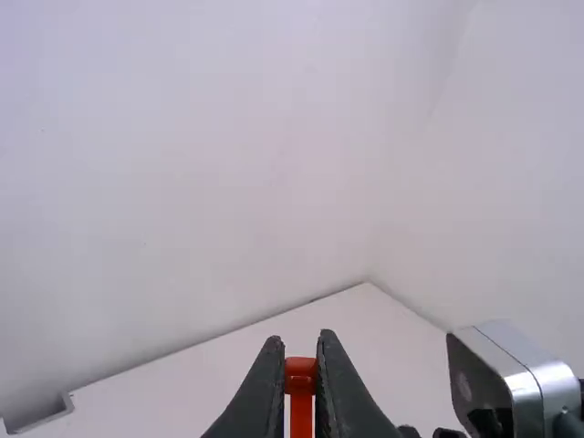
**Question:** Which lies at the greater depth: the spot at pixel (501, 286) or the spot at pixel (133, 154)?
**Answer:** spot at pixel (501, 286)

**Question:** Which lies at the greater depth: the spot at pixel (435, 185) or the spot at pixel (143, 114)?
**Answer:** spot at pixel (435, 185)

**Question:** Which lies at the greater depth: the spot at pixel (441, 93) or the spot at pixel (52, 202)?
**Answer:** spot at pixel (441, 93)

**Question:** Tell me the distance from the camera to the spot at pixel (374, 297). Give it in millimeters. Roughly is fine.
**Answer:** 980

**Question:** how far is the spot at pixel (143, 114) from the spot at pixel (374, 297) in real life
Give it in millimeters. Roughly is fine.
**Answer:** 766

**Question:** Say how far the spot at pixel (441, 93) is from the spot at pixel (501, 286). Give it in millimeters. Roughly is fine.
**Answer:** 493

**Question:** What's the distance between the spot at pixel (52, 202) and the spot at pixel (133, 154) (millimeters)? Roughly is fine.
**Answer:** 98

